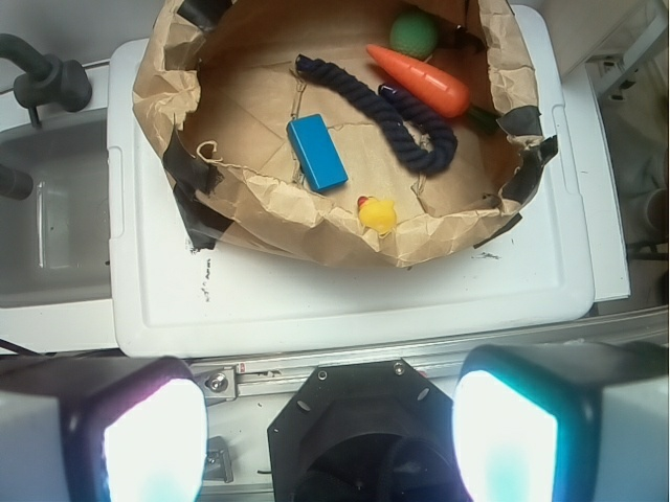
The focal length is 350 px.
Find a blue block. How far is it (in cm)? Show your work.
Location: (315, 153)
Endpoints: (301, 117), (332, 189)
Span in the image = √((332 − 301)² + (189 − 117)²) = 78 px
Physical span ≈ 6.8 cm
Distance = focal length × physical span / span in the image = 350 × 6.8 / 78 = 30.5 cm
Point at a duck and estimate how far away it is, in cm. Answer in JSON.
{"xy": [376, 214], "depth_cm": 27.6}
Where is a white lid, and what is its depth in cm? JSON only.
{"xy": [344, 293], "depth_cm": 29.5}
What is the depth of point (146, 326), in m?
0.30
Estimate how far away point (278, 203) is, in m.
0.18
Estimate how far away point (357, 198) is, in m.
0.29
